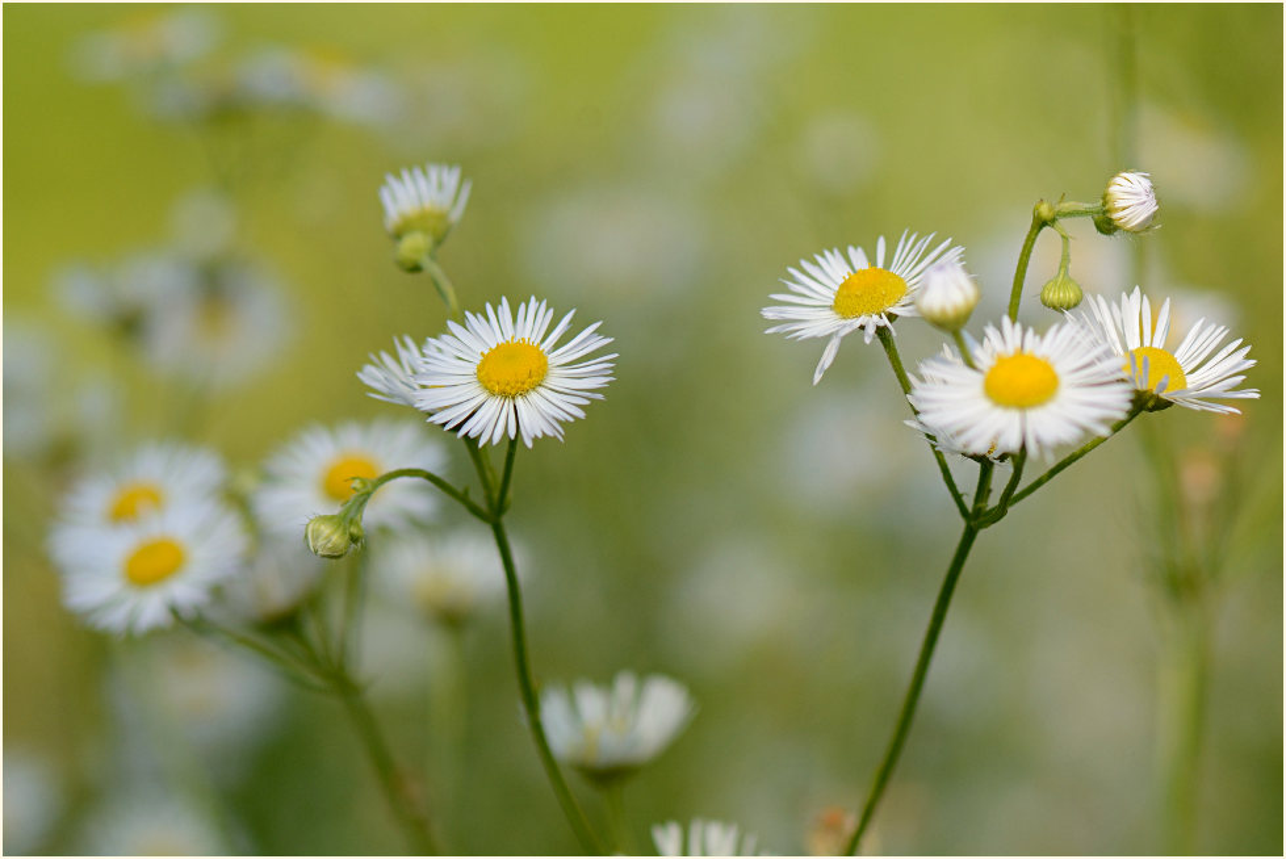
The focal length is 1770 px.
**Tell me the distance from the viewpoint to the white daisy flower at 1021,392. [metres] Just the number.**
0.142

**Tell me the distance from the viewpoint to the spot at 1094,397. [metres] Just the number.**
0.142

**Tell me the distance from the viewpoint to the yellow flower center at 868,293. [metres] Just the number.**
0.154

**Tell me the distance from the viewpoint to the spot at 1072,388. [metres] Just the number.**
0.144

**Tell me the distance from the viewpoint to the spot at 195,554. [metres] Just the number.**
0.189

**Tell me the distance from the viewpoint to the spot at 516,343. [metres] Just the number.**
0.158

